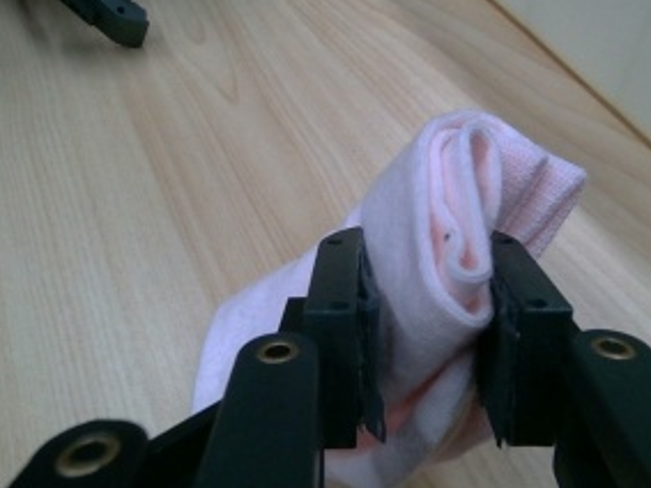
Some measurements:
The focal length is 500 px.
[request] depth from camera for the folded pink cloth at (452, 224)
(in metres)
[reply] 0.080 metres from the camera.
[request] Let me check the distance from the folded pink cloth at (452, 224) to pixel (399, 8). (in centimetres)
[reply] That's roughly 19.4 centimetres.
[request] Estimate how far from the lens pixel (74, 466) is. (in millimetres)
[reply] Somewhere near 57 millimetres.
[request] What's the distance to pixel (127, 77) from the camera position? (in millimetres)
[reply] 238 millimetres, roughly.
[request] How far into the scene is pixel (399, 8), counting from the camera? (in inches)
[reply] It's roughly 9.4 inches from the lens.
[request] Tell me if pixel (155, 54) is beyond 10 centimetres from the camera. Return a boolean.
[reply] True
